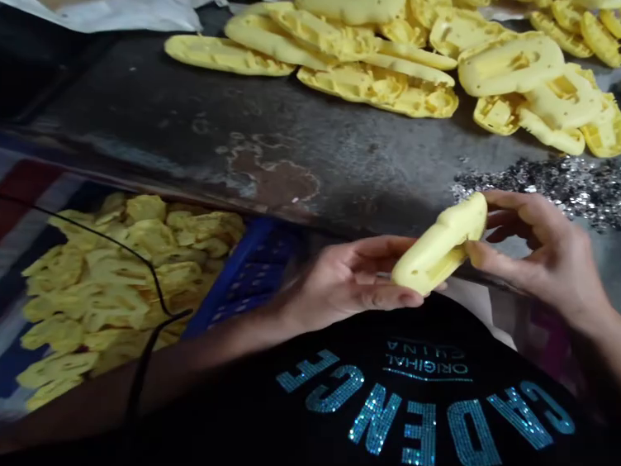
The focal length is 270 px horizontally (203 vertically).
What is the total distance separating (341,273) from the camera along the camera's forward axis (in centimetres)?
19.8

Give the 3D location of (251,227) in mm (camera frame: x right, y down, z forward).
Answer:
(-99, -14, 563)

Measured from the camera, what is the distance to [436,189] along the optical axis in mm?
281

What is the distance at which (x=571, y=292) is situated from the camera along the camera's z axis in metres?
0.136

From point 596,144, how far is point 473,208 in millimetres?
303

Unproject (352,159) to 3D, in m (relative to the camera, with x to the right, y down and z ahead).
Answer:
(0.046, -0.110, 0.301)

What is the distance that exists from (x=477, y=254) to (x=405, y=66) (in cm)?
27.4

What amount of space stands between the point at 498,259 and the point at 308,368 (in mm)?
158

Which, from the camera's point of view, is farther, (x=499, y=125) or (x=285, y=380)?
(x=499, y=125)

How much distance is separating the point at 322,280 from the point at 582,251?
18.2 centimetres

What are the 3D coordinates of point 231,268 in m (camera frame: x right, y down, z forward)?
(-0.134, 0.086, 0.585)

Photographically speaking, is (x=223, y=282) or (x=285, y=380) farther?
(x=223, y=282)

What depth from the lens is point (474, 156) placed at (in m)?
0.282

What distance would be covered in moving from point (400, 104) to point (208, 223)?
2.118 feet

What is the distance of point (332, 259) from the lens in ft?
0.662

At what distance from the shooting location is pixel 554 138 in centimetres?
24.7

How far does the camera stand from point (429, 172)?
28.6cm

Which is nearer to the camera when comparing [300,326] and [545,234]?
[545,234]

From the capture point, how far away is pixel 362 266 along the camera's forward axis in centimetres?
21.9

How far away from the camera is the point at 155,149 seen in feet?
1.082

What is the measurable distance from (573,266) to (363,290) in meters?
0.144

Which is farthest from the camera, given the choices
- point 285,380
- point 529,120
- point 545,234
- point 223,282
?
point 223,282

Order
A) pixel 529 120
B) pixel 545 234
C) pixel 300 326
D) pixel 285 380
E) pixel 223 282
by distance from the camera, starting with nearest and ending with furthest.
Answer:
pixel 545 234 < pixel 285 380 < pixel 300 326 < pixel 529 120 < pixel 223 282
